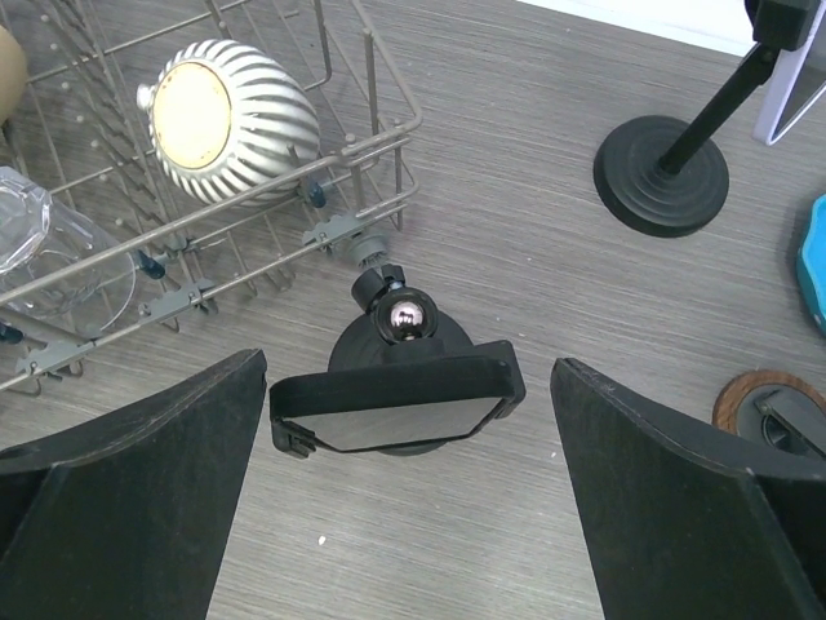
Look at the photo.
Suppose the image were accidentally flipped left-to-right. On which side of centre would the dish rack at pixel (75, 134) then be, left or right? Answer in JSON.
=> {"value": "right"}
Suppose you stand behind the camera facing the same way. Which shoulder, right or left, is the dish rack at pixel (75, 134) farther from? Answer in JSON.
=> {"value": "right"}
